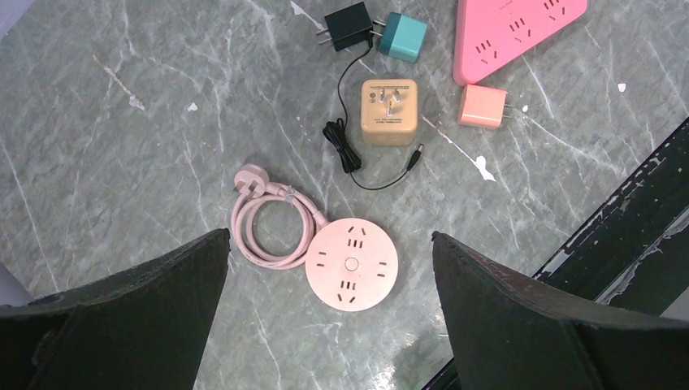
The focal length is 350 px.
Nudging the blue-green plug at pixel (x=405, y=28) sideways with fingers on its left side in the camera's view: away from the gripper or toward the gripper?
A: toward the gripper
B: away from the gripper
B
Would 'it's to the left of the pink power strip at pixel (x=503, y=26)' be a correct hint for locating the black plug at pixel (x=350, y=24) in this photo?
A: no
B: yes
B
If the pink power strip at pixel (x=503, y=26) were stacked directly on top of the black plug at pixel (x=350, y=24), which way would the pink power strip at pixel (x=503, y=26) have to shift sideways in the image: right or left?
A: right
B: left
B
